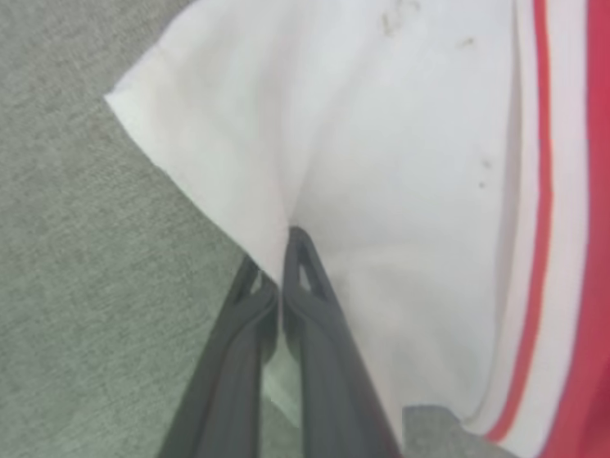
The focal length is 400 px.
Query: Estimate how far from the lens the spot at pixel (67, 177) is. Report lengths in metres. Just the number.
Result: 0.107
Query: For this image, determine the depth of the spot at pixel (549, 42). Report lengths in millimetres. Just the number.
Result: 103
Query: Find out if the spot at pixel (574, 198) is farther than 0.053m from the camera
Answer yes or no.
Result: Yes
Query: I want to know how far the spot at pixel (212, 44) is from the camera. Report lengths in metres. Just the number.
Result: 0.101
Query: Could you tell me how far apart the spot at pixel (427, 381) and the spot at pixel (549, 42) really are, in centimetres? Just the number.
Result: 9.6
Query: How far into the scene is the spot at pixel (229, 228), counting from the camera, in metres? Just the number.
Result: 0.102
